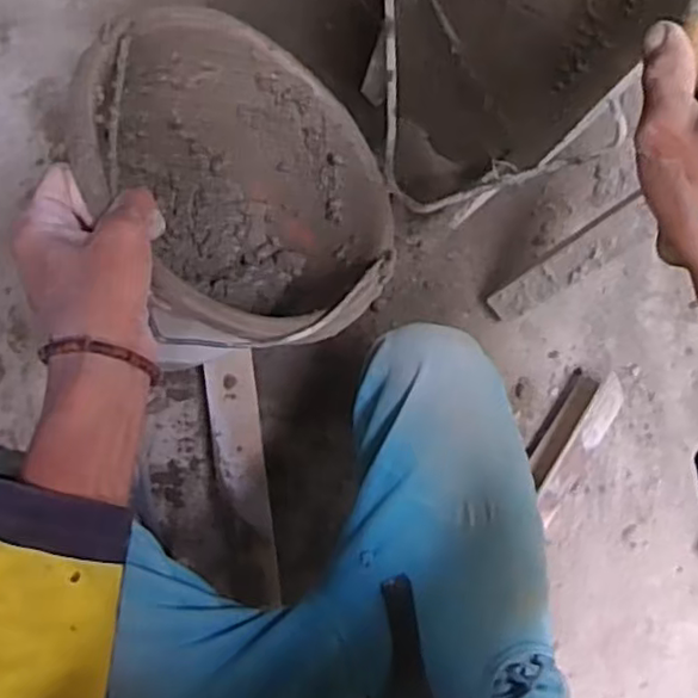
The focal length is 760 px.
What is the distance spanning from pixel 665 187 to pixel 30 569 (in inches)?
13.14

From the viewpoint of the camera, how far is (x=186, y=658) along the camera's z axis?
0.462m

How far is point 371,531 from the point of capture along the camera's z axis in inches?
22.76

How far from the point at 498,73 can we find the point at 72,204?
0.382 meters

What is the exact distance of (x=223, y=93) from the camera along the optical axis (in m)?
0.565

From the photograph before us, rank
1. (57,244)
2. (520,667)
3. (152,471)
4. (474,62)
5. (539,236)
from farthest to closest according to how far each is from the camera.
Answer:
(539,236) > (152,471) > (474,62) > (520,667) > (57,244)

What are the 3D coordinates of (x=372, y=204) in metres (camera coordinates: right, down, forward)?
(0.017, -0.104, 0.560)

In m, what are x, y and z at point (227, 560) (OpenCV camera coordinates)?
(-0.135, 0.234, 0.822)

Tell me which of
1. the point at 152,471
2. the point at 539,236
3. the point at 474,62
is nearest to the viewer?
the point at 474,62

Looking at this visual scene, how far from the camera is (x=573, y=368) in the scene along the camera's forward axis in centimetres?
91.6

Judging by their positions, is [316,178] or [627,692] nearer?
[316,178]

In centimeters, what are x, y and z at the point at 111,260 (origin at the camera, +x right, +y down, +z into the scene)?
(-11.3, -4.2, 35.8)

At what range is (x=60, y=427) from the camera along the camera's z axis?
34.7 centimetres

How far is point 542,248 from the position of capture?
0.936 metres

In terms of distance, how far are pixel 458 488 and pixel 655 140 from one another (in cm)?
34.0

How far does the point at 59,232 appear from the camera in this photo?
0.378 meters

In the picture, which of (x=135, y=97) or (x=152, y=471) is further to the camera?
(x=152, y=471)

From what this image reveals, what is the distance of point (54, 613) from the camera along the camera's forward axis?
0.345 metres

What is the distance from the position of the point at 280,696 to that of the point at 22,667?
0.207m

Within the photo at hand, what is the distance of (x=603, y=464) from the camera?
2.991ft

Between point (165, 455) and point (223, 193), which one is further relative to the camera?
point (165, 455)

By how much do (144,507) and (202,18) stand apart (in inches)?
20.47

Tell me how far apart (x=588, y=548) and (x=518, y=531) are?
0.316 metres
